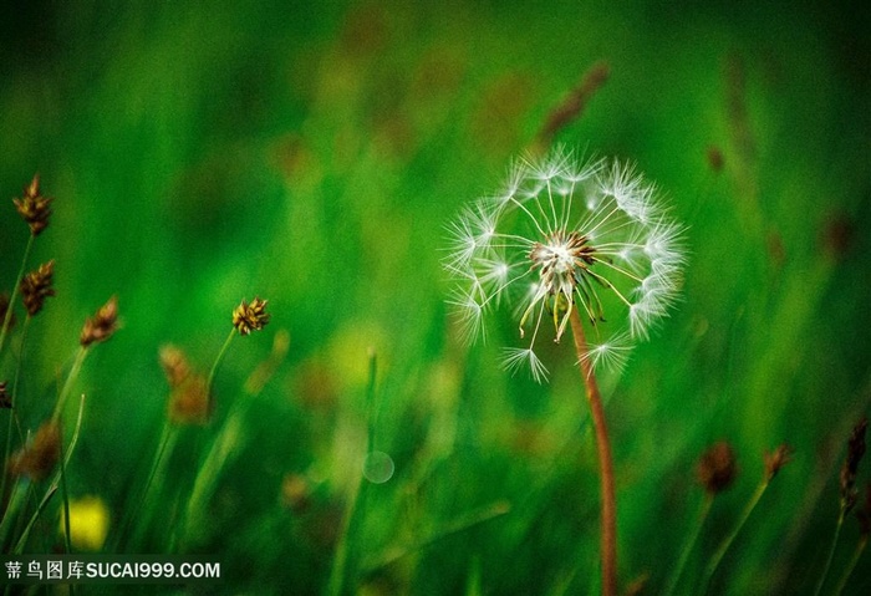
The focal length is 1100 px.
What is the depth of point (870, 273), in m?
0.291
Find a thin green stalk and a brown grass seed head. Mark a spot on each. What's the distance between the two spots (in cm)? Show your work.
Thin green stalk: pixel (52, 482), depth ≈ 22.1 cm
Brown grass seed head: pixel (852, 464), depth ≈ 20.7 cm
Offset across the image ≈ 15.5 cm
Depth offset = 22.1 - 20.7 = 1.4 cm
Straight-line distance = sqrt(offset across the image^2 + depth offset^2) = sqrt(15.5^2 + 1.4^2) = 15.6 cm
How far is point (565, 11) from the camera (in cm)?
30.6
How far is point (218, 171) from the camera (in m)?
0.309
